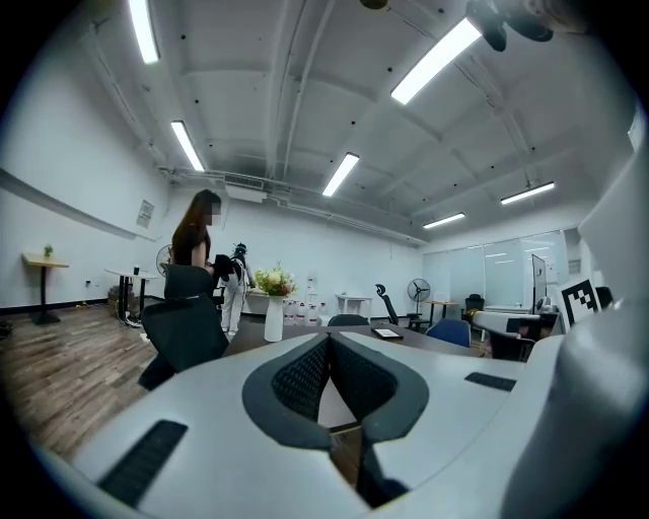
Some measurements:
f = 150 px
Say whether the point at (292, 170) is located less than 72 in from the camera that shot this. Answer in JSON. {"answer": false}
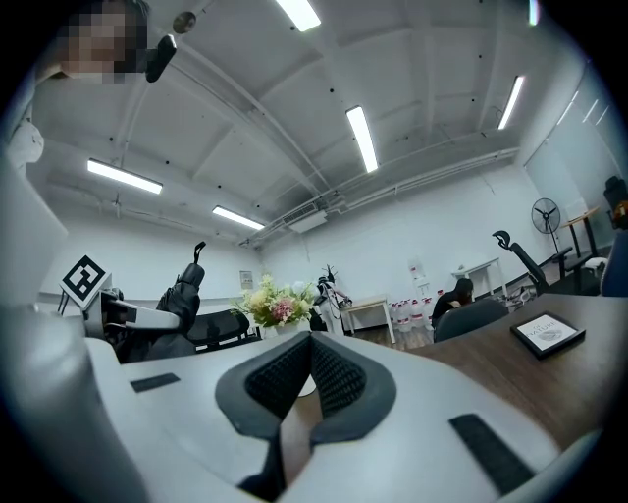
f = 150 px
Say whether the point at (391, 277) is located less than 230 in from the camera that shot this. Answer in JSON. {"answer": true}
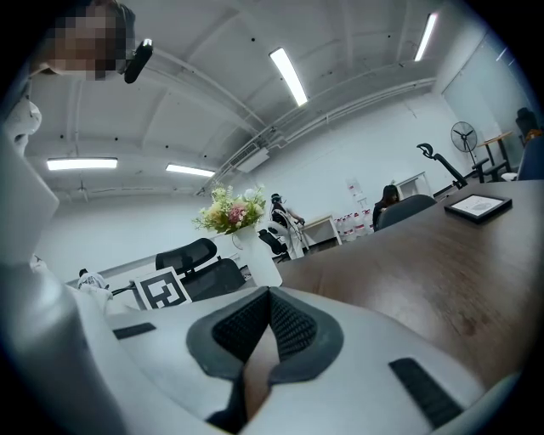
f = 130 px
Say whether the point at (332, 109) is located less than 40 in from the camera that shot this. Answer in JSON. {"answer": false}
